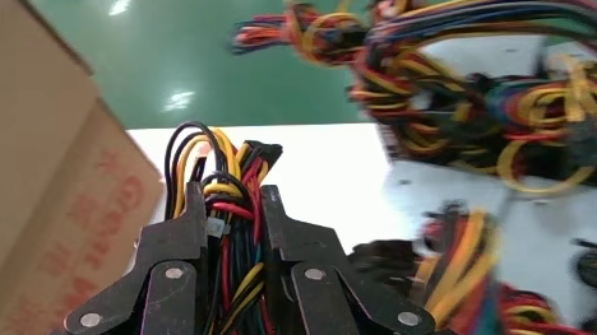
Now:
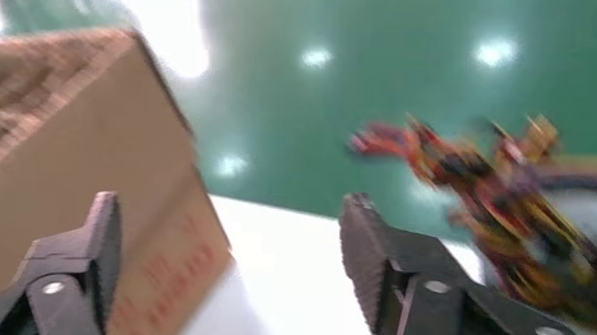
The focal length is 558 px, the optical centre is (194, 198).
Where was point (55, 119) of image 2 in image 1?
out of view
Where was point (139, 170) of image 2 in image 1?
[35, 114]
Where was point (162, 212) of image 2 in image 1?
[74, 152]
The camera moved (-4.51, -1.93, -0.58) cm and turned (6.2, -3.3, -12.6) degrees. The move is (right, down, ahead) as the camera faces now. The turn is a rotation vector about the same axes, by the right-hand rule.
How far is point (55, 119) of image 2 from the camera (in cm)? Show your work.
Match in image 1: out of view, so can't triangulate
Depth ≈ 40.6 cm
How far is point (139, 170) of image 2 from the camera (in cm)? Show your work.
Match in image 1: (35, 114)
Lens distortion: small
Without the rotation = (35, 114) rotated by (-6.2, 3.3, 12.6) degrees = (86, 147)
Parallax in x = 86 − 139 = -53 px
Pixels from centre = 86 − 194 = -108 px
Depth = (focal length × move right − pixels from centre × move ahead) ÷ parallax = (558 × (-4.51) − (-108) × (-0.58)) ÷ (-53) = (-2516.58 − 62.64) ÷ (-53) = -2579.22 ÷ (-53) = 48.7 cm
